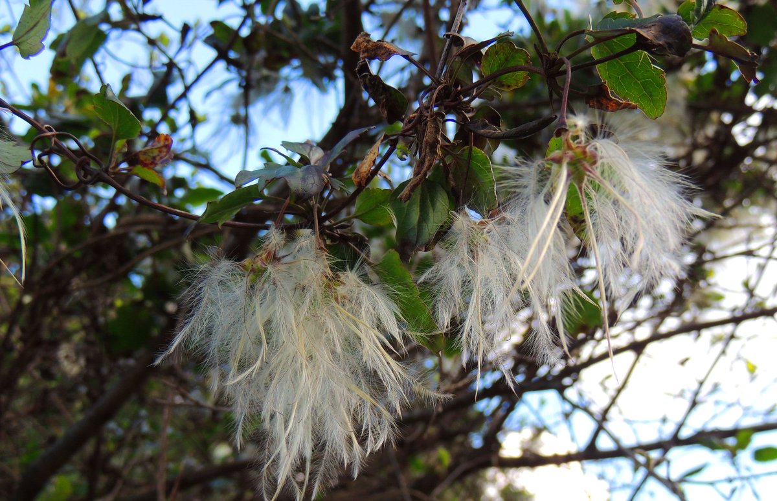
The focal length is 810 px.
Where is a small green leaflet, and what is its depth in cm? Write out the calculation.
Position in the image: (630, 72)
Edge pixels: (599, 23), (660, 115)
Apparent span = √((660 − 599)² + (115 − 23)²) = 110 px
Physical span ≈ 3.0 cm
Depth = focal length × physical span ÷ apparent span = 810 × 3.0 ÷ 110 = 22.1 cm
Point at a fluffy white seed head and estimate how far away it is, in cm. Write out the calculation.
Position in the image: (636, 210)
Edge pixels: (622, 124), (649, 290)
Apparent span = √((649 − 622)² + (290 − 124)²) = 168 px
Physical span ≈ 4.5 cm
Depth = focal length × physical span ÷ apparent span = 810 × 4.5 ÷ 168 = 21.7 cm
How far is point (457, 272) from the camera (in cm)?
22.9
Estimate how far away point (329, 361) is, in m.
0.218
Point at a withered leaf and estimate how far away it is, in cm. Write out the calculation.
Position in the image: (426, 155)
Edge pixels: (406, 201), (440, 116)
Apparent span = √((440 − 406)² + (201 − 116)²) = 92 px
Physical span ≈ 2.3 cm
Depth = focal length × physical span ÷ apparent span = 810 × 2.3 ÷ 92 = 20.2 cm
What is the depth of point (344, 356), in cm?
22.4
